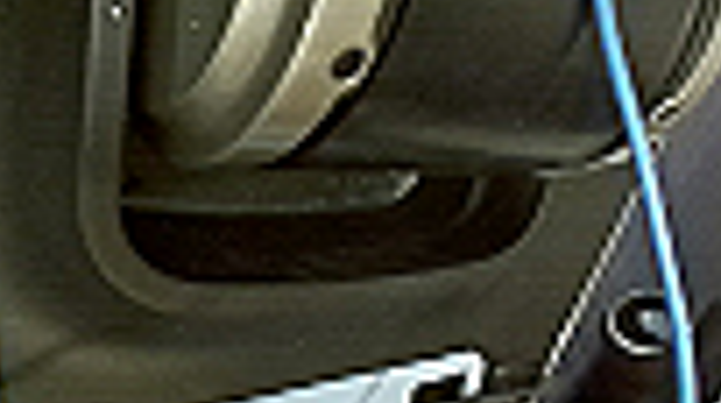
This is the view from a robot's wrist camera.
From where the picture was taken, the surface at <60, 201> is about 6.6 inches away.
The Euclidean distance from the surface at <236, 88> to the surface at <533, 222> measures 7.4 inches.
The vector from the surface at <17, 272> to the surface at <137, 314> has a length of 1.6 inches.
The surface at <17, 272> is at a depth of 6.7 inches.
